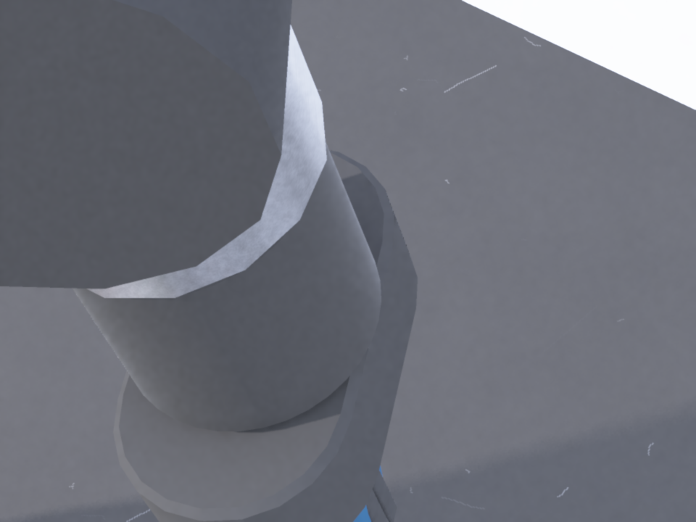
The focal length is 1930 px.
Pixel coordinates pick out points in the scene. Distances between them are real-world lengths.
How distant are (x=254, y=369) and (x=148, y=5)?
13.8 cm

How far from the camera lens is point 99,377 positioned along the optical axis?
2.755 ft

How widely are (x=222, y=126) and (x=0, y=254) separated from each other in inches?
2.27

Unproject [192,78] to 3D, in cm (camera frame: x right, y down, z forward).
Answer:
(-2.4, -2.8, 30.0)

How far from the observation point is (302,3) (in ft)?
3.14

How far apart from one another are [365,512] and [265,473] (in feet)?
0.30

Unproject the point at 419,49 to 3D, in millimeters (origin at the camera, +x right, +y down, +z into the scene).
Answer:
(35, -103, 941)

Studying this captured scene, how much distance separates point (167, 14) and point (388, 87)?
0.64 metres

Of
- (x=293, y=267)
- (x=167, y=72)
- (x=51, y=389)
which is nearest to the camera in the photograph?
(x=167, y=72)

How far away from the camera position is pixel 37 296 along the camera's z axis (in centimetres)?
86.2

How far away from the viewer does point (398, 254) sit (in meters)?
0.46

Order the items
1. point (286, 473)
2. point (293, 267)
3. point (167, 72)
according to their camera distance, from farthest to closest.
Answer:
point (286, 473), point (293, 267), point (167, 72)

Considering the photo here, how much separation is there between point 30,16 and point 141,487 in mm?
170

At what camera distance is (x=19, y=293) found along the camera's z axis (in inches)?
33.99

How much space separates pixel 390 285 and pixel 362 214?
0.061ft

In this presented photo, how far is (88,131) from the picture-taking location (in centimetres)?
31.2

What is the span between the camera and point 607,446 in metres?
0.82

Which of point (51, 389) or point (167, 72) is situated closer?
point (167, 72)

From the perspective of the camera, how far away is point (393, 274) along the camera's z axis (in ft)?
1.50

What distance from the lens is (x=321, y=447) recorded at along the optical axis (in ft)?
1.40

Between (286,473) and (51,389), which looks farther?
(51,389)

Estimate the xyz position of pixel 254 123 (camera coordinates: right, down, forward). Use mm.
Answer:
(-15, -22, 309)
